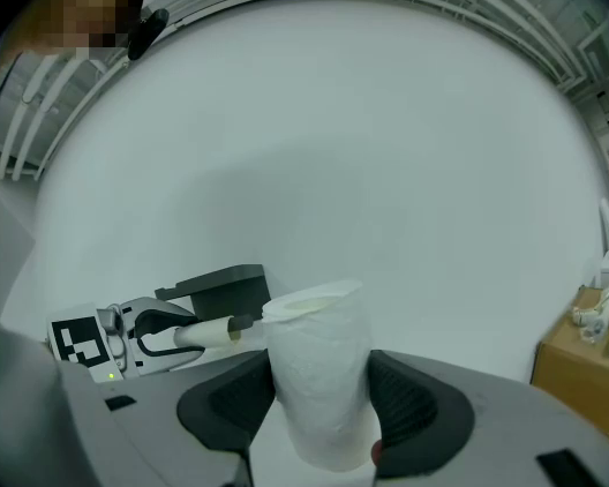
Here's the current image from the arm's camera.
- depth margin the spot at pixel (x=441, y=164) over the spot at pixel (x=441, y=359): 5.1 cm.
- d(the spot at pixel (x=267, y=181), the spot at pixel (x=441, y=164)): 38.1 cm.
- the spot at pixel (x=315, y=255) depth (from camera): 30.8 cm.
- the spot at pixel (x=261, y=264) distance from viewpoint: 31.1 cm.
